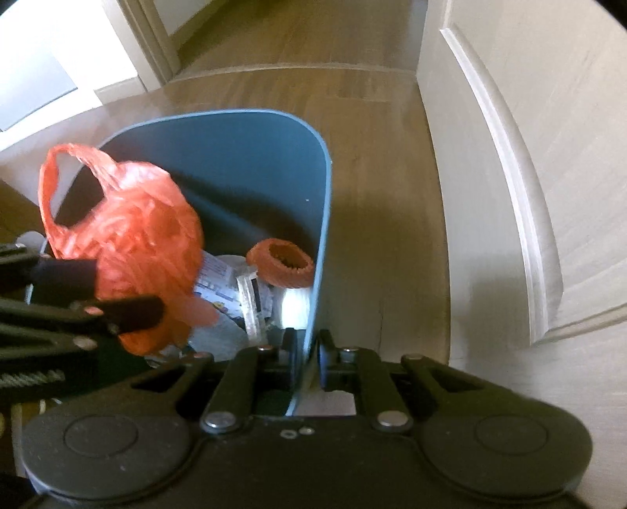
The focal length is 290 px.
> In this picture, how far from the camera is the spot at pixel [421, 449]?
About 4.7 cm.
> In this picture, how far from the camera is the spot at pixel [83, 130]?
About 72.9 cm.
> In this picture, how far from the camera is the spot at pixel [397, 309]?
About 44.9 cm.
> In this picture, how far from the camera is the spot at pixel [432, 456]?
About 4.4 cm.
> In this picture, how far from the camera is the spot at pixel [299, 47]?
About 74.4 cm.
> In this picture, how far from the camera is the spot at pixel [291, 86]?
About 66.4 cm.
